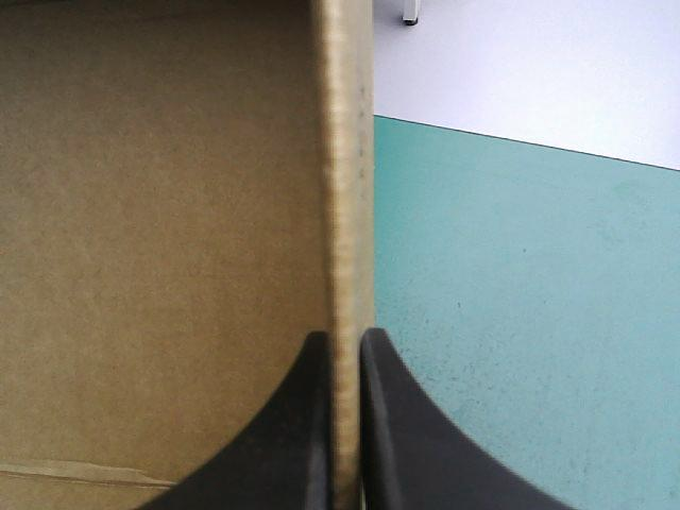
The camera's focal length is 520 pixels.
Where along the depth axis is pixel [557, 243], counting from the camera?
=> 52.1 cm.
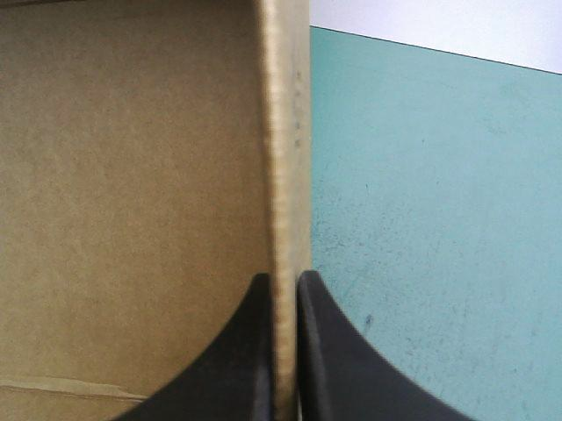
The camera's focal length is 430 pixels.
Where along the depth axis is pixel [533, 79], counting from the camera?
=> 53.5 cm.
